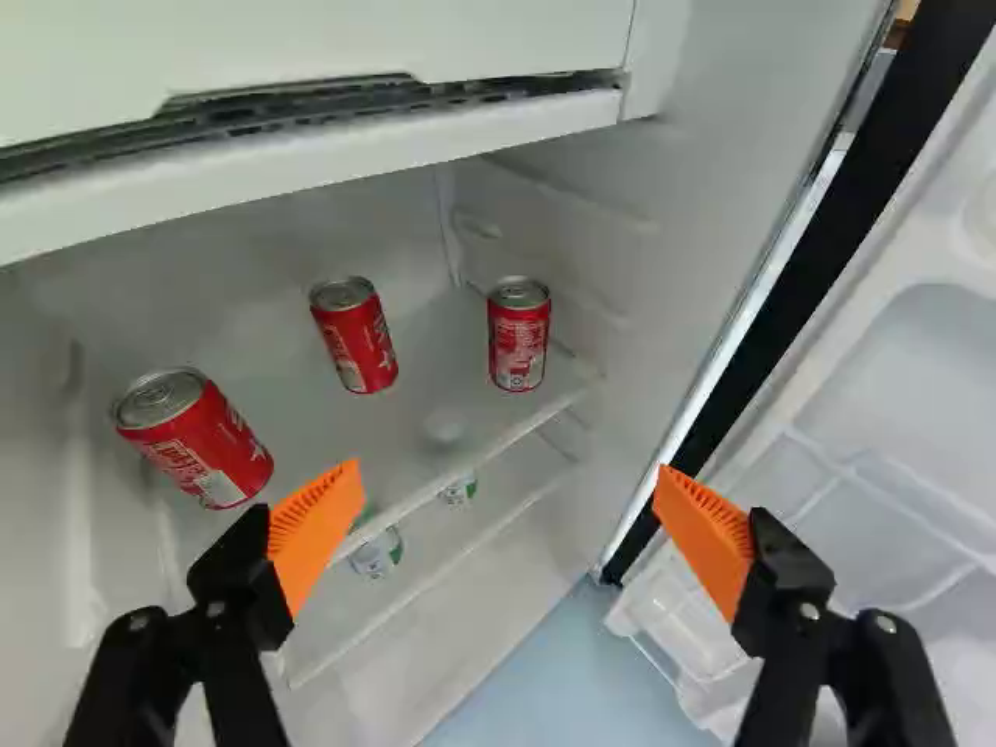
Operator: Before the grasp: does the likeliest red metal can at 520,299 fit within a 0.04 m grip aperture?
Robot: No.
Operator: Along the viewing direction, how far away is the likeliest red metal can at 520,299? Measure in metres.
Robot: That's 0.318 m.
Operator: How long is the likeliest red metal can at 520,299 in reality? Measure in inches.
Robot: 4.3 in end to end.
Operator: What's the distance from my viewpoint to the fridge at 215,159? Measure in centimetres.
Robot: Somewhere near 11.5 cm.
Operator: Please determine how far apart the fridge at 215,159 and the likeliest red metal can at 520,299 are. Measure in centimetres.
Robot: approx 22.7 cm
